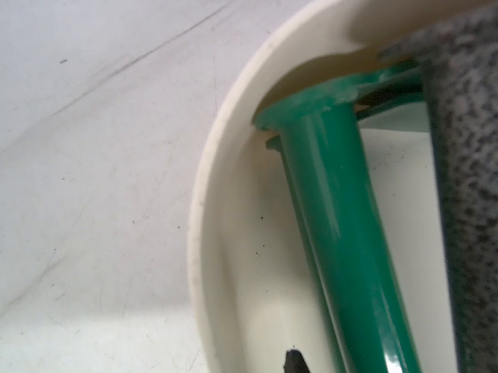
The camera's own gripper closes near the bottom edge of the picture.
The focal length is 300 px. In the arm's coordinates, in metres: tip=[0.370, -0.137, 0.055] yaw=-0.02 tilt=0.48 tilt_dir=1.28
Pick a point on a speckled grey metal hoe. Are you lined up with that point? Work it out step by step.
Speckled grey metal hoe: pixel (491, 55)
Going straight down, the gripper lands at: (236, 314)
Error right in the picture ≈ 0.040 m
Error up in the picture ≈ 0.074 m
Picture right, in the arm's axes = (cos(yaw), sin(yaw)) = (cos(-0.02), sin(-0.02)) = (1.000, -0.020)
Picture up, in the arm's axes = (-sin(yaw), cos(yaw)) = (0.020, 1.000)
Move = error right · picture right + error up · picture up = 0.040 · (1.000, -0.020) + 0.074 · (0.020, 1.000) = (0.041, 0.073) m
Target = tip + move = (0.370, -0.137) + (0.041, 0.073) = (0.411, -0.064) m
Distance to move = √(0.041² + 0.073²) = 0.084 m
Lined up (within 0.02 m)? 0.084 ≥ 0.02, so no
